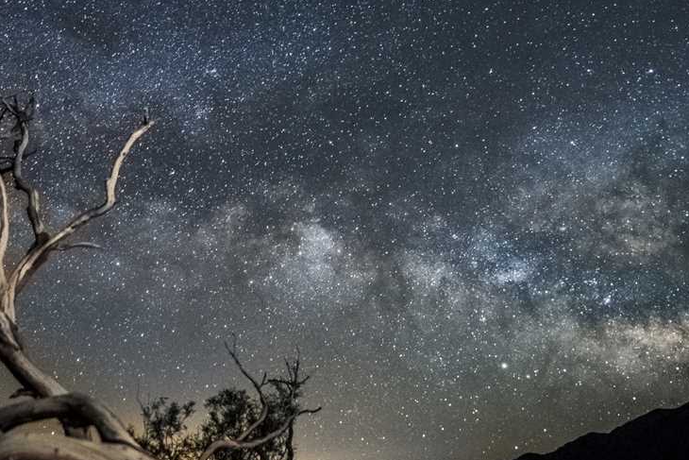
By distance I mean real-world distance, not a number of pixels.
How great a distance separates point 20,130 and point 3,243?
2.09m

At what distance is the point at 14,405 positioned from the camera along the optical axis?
4.36 m

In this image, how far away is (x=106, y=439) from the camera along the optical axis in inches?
160

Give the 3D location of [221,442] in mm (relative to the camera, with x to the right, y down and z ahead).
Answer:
(-1655, 2843, 8059)

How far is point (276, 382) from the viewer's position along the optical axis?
1071cm

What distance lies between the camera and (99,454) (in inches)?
148

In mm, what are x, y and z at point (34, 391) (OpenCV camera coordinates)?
(-3325, 1735, 6387)

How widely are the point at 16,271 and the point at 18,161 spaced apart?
6.02 feet

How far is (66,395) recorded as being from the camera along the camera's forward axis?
4509 mm

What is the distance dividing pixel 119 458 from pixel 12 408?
1.16 metres

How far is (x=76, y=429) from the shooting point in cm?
616

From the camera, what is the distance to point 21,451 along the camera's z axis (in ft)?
11.8

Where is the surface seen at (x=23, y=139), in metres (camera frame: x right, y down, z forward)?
(-4.50, -1.25, 8.46)

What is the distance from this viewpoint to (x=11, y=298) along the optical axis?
7.05m

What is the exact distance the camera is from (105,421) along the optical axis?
166 inches
